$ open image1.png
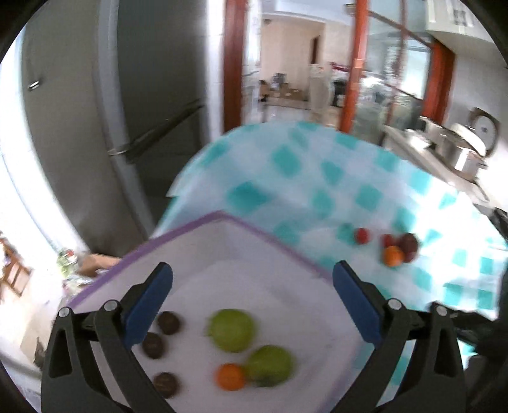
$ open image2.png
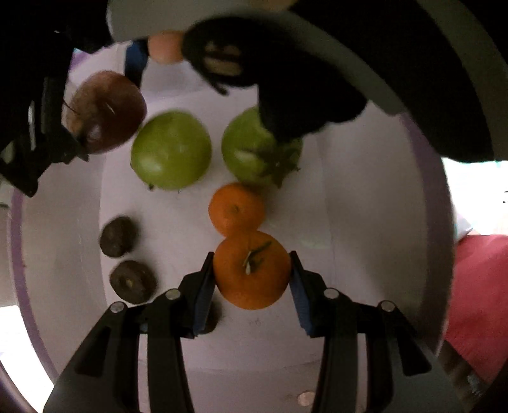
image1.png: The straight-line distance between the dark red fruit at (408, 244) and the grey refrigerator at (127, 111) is 731 millimeters.
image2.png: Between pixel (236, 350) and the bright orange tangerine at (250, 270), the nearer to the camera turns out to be the bright orange tangerine at (250, 270).
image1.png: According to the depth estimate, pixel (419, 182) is 355 millimeters from the camera.
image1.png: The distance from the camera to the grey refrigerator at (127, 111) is 374 millimeters.
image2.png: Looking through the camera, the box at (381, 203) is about 95 millimeters away.
